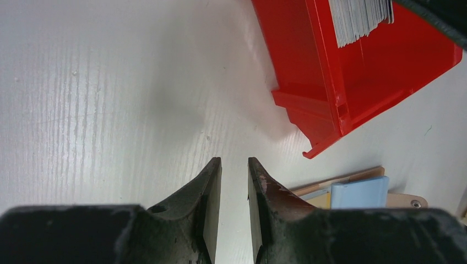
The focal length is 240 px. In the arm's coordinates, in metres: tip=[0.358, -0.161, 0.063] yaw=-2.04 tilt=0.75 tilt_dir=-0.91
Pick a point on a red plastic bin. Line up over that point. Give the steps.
Red plastic bin: pixel (342, 83)
Going straight down, the gripper lands at: (210, 141)
Error right in the image ≈ 0.060 m
Error up in the image ≈ 0.047 m
Image right, in the arm's axes = (cos(yaw), sin(yaw)) = (cos(-2.04), sin(-2.04)) = (-0.452, -0.892)
Image up, in the arm's axes = (-sin(yaw), cos(yaw)) = (0.892, -0.452)
Move = error right × image right + error up × image up = 0.060 × (-0.452, -0.892) + 0.047 × (0.892, -0.452) = (0.015, -0.075) m
New position = tip + move = (0.358, -0.161) + (0.015, -0.075) = (0.373, -0.236) m
Distance to move = √(0.015² + (-0.075)²) = 0.076 m
Lined up to begin with (within 0.02 m)? 0.076 ≥ 0.02, so no
